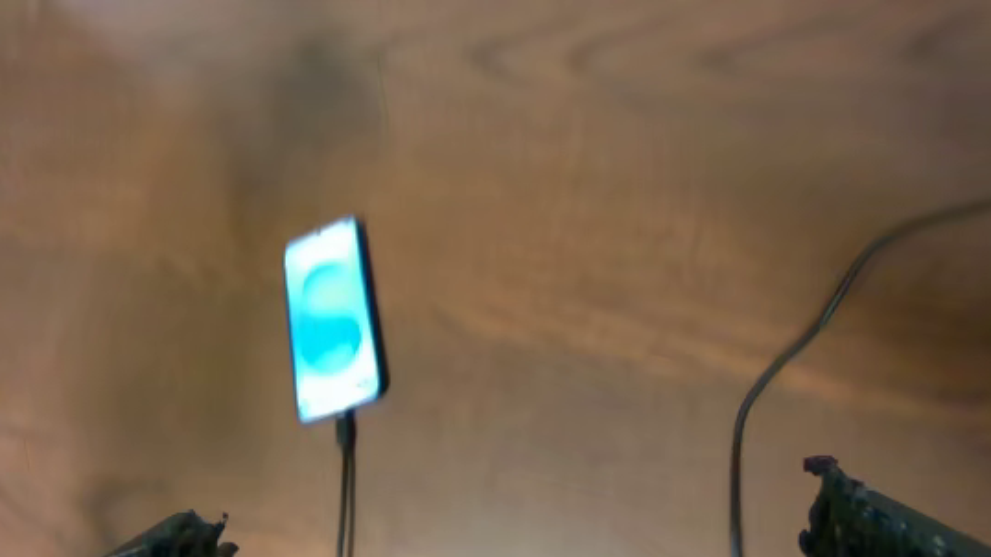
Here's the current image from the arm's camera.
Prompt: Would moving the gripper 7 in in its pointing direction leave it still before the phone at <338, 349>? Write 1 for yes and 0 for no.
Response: 1

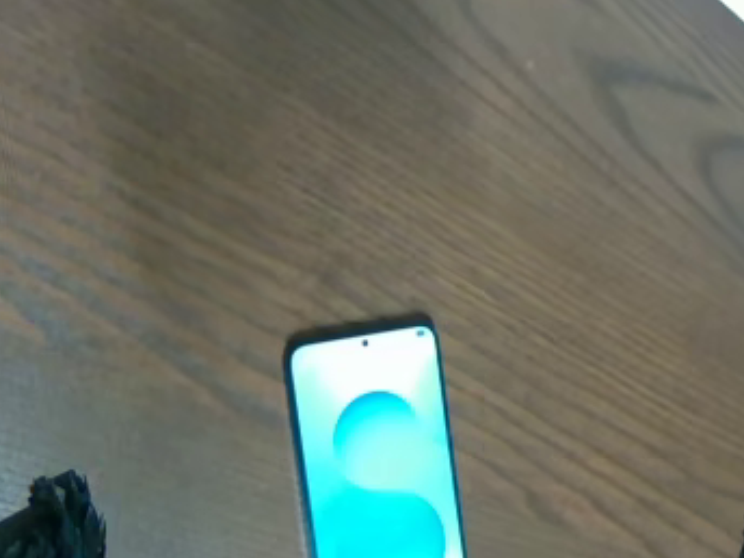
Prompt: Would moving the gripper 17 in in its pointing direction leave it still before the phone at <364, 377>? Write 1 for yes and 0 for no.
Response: 0

